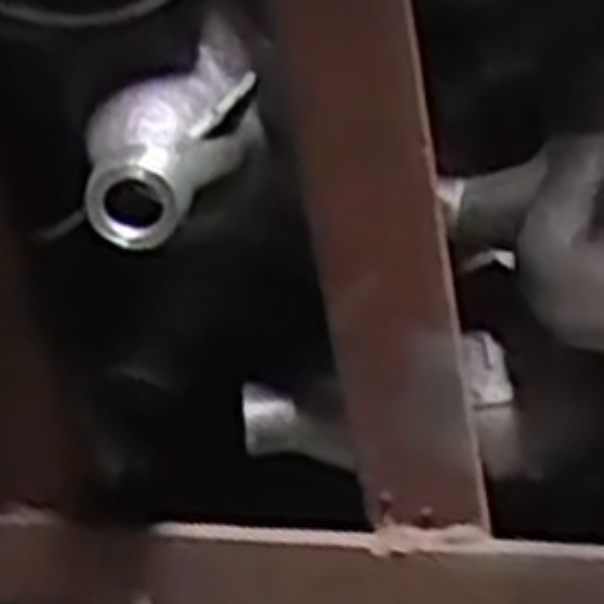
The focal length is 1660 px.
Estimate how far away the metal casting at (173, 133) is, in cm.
45.4
